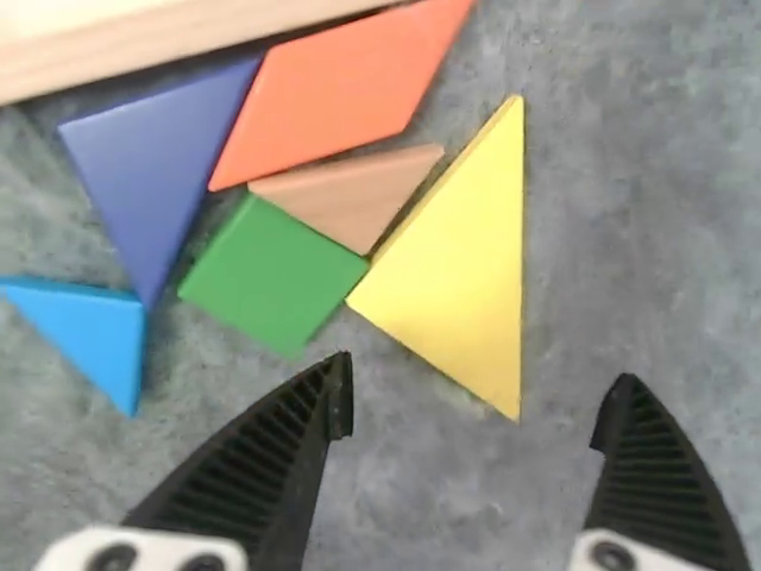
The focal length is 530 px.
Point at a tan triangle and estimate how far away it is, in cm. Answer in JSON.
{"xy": [351, 192], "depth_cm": 13.7}
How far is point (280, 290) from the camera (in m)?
0.144
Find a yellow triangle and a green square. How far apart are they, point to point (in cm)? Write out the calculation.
Yellow triangle: at (464, 268), depth ~ 15.1 cm
Green square: at (271, 274), depth ~ 14.2 cm
Difference across the image ~ 5.2 cm
Depth difference = 15.1 - 14.2 = 0.9 cm
Straight-line distance = sqrt(difference across the image**2 + depth difference**2) = sqrt(5.2**2 + 0.9**2) = 5.3 cm
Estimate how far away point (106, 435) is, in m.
0.161
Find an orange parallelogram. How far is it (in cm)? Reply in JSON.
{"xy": [346, 89], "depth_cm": 12.8}
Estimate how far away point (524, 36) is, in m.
0.136
